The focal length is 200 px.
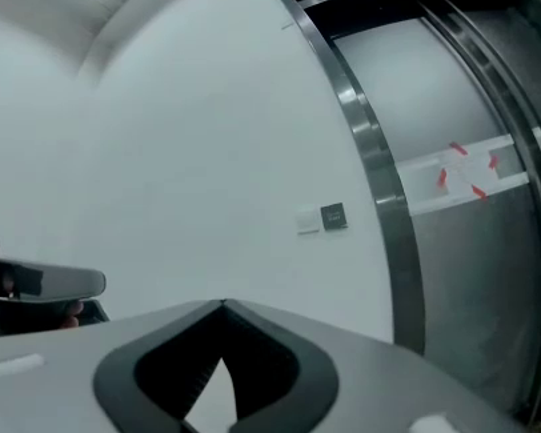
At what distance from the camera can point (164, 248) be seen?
1.06 metres

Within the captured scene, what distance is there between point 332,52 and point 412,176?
2.316 ft

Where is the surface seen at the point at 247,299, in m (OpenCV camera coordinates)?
(-0.094, 0.365, 0.855)

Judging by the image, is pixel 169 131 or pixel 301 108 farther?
pixel 169 131

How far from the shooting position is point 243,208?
92.9 cm

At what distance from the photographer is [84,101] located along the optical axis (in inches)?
80.15

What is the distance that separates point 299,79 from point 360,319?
1.11m

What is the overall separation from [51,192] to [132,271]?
198.1 centimetres

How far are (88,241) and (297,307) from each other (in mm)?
1932

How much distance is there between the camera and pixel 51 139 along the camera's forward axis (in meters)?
1.63

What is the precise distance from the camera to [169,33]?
59.51 inches

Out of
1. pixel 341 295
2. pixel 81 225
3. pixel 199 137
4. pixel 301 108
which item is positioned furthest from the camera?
pixel 81 225

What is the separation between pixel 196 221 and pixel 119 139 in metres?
1.33

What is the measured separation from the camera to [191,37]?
1329 mm

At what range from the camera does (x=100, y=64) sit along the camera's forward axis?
2230mm

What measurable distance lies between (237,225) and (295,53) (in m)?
1.00

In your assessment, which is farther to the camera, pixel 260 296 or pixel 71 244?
pixel 71 244

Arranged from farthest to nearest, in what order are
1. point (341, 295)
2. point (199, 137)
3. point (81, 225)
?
point (81, 225)
point (199, 137)
point (341, 295)

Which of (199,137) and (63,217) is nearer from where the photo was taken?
(199,137)

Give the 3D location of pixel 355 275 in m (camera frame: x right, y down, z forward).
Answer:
(0.317, 0.217, 0.735)

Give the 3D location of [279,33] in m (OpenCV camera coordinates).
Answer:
(0.106, -1.139, 0.999)

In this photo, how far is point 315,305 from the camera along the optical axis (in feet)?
2.50

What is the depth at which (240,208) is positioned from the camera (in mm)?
933
